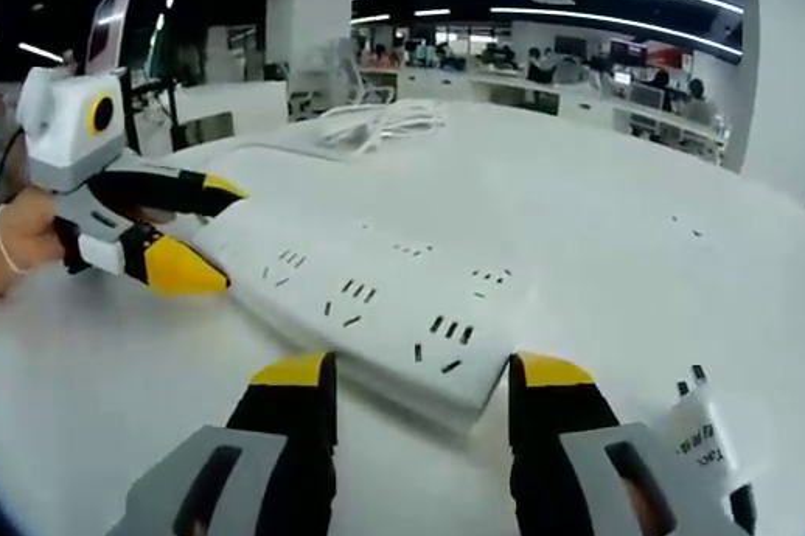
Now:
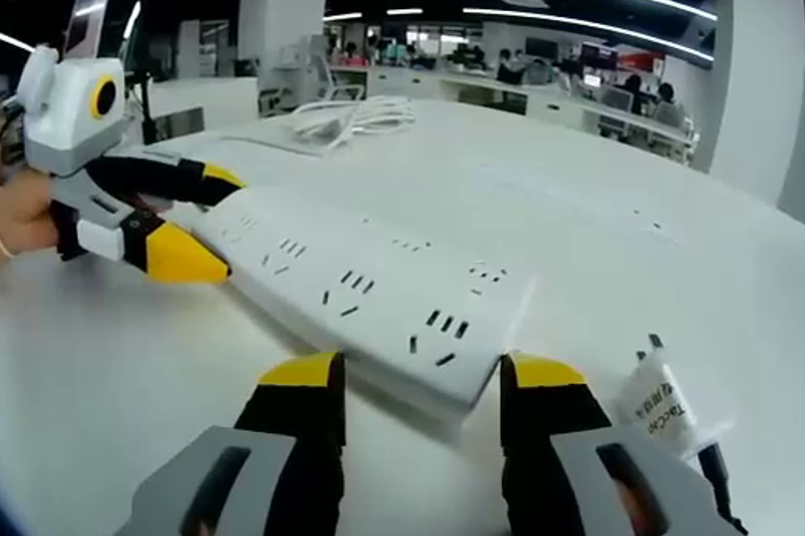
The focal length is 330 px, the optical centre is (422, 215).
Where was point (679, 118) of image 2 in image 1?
[710, 116]
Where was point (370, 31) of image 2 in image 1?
[399, 33]
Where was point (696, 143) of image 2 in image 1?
[728, 141]
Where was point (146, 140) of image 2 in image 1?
[175, 146]
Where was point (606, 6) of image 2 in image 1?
[632, 2]
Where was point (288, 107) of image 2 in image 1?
[319, 110]
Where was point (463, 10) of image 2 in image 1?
[491, 9]
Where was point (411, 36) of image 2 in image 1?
[440, 37]
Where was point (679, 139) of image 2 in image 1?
[711, 136]
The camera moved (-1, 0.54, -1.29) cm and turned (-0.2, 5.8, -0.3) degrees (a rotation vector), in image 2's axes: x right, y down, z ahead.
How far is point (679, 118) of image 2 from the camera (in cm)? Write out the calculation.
Same point in image 1: (710, 116)
Lens distortion: too large to triangulate
Depth by eye: about 275.5 cm
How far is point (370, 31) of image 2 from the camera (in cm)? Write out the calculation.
Same point in image 1: (399, 33)
Lens distortion: too large to triangulate
Depth by eye: about 459.2 cm
